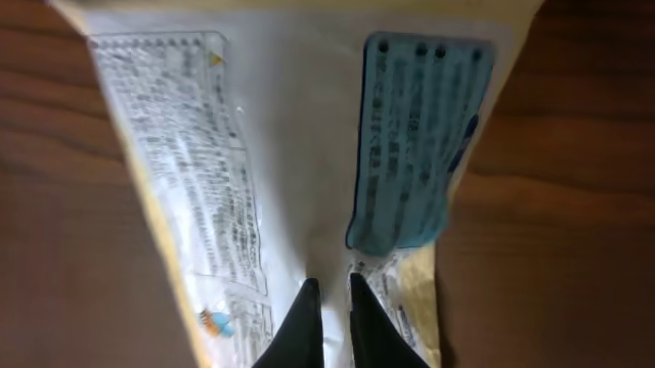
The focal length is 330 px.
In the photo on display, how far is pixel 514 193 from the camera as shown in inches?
5.59

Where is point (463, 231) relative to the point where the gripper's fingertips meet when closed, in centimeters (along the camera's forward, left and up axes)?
(5.6, -6.3, 1.3)

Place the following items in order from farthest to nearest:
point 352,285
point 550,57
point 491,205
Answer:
point 491,205
point 550,57
point 352,285

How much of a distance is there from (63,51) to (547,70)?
18.3 cm

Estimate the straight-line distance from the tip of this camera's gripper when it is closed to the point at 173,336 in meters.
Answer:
0.134

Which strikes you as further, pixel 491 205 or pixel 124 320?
pixel 124 320

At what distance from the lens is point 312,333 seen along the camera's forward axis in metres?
0.072

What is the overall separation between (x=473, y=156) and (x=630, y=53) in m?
0.063

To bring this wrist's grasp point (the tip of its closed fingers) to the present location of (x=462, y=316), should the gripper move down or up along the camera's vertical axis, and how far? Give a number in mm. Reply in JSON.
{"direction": "down", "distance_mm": 34}

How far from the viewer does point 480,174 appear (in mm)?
139

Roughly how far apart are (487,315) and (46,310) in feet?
0.778

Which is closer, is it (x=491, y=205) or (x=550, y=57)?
(x=550, y=57)

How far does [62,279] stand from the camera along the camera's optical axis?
17.2 centimetres

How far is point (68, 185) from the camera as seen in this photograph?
0.491 feet

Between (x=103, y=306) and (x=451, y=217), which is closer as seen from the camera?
(x=451, y=217)

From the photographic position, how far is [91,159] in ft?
0.473

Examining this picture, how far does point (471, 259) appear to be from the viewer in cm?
15.6

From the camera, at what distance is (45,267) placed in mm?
170

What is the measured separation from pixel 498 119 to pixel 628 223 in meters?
0.080

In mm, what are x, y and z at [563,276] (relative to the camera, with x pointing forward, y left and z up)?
(157, -114, -45)

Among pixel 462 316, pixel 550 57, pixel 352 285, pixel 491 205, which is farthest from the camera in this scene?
pixel 462 316

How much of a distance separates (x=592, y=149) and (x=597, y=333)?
0.104 m

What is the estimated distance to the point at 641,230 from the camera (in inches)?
5.74

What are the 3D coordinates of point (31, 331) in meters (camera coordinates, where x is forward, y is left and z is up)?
(0.189, 0.168, -0.086)

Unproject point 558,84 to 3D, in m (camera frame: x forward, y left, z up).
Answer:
(0.124, -0.088, 0.037)

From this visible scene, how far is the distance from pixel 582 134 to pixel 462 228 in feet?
0.197

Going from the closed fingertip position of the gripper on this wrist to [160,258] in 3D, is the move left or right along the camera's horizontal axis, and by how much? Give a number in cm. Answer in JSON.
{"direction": "left", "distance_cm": 8.1}
